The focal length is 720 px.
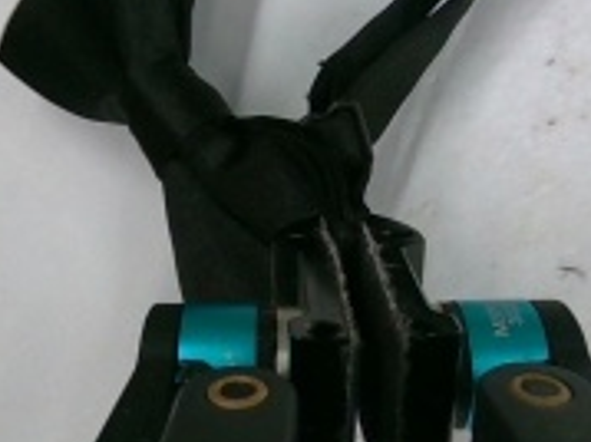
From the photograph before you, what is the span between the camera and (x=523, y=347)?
7.6 centimetres

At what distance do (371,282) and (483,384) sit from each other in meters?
0.023

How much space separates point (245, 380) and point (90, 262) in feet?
0.289

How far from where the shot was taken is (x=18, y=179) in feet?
0.507

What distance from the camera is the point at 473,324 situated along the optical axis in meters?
0.078

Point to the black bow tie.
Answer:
(229, 159)

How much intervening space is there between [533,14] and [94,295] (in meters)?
0.103

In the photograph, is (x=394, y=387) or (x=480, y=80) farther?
(x=480, y=80)

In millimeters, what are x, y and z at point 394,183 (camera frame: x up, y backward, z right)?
(7, -139, 19)

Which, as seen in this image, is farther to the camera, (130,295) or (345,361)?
(130,295)

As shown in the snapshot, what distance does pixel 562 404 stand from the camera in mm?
66

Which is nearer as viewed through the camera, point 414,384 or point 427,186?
point 414,384

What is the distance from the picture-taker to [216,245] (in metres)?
0.106

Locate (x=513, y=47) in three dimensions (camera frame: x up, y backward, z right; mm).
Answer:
(33, -139, 41)

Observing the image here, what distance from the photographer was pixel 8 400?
14.7 centimetres

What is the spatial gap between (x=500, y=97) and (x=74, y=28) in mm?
82

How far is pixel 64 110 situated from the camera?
155 millimetres

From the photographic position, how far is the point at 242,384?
0.069 meters
